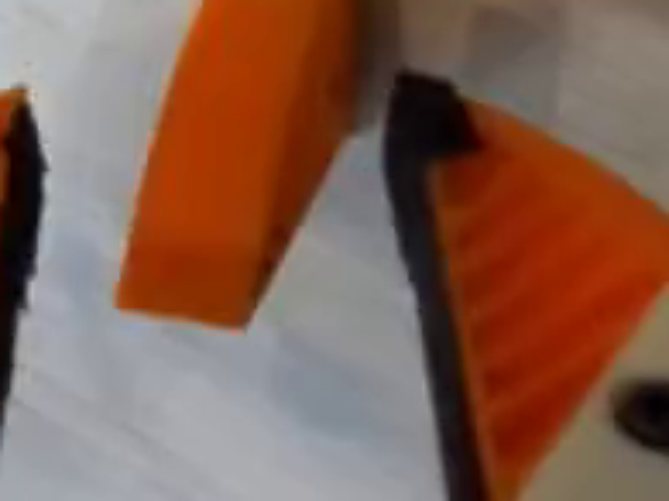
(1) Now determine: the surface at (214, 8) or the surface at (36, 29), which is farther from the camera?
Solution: The surface at (36, 29)
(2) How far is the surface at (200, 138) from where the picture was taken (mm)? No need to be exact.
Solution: About 185 mm
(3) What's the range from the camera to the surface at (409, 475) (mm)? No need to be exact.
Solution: About 285 mm
